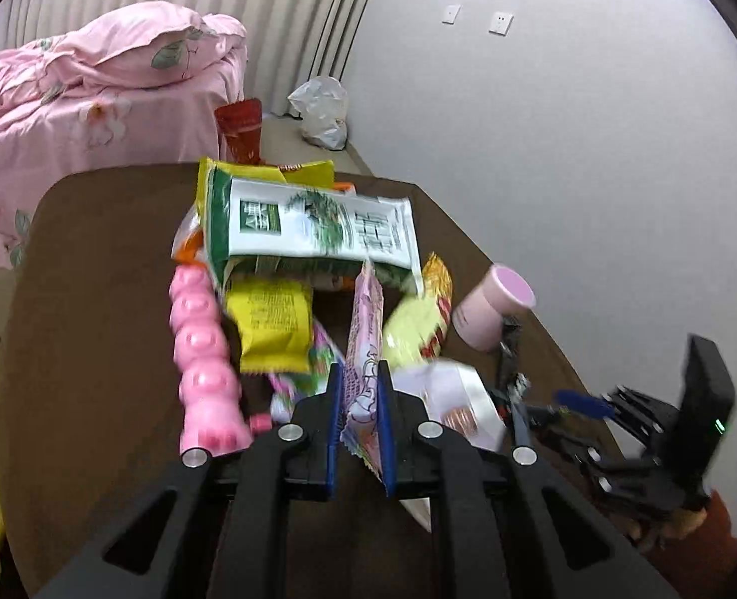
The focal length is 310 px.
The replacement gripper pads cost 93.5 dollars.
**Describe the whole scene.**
A dark brown table holds an assortment of packaged items, a pink bumpy object and a pink cylindrical container, with a black gripper reaching in from the bottom. A second black gripper device is visible on the right. Behind the table are a bed with pink floral bedding, a curtain and a plain pale wall with two white wall plates.

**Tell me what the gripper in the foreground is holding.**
The gripper is holding a slim pink printed wrapper between its jaws.

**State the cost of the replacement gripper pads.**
The replacement gripper pads cost 93.5 dollars.

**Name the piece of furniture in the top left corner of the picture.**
It is a bed with pink floral bedding.

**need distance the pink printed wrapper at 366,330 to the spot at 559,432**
6.9 inches.

